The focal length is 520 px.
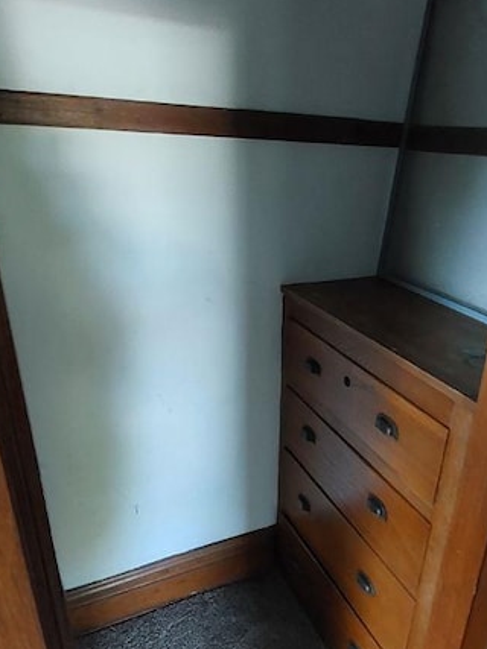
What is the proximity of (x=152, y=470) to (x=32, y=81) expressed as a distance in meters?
1.05

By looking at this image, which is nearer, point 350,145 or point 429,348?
point 429,348

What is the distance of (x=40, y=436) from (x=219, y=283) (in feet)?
2.10

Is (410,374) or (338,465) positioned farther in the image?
(338,465)

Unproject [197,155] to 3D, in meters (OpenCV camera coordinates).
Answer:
(-0.11, -0.42, 1.39)

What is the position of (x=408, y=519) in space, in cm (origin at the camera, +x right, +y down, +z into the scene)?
(37, 43, 108)

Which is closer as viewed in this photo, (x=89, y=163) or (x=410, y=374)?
(x=410, y=374)

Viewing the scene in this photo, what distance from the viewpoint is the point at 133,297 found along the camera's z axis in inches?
56.6

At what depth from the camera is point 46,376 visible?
1.42 m

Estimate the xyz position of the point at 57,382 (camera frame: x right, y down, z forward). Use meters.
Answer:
(-0.48, 0.16, 1.43)

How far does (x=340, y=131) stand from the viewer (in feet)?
4.96

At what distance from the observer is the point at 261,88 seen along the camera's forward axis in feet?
4.64

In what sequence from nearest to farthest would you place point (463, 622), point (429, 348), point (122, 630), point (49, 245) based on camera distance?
point (463, 622) → point (429, 348) → point (49, 245) → point (122, 630)

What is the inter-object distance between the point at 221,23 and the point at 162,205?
450 mm

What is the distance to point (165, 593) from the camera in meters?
1.73

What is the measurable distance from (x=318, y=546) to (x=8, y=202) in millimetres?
1245

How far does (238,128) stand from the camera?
1402 millimetres

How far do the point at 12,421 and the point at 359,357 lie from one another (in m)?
0.79

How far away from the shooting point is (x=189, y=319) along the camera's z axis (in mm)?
1515

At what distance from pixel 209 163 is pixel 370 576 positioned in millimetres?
1145

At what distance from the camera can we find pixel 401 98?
156cm

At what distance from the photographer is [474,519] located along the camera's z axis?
0.86 meters

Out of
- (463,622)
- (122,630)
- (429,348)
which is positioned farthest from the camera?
(122,630)
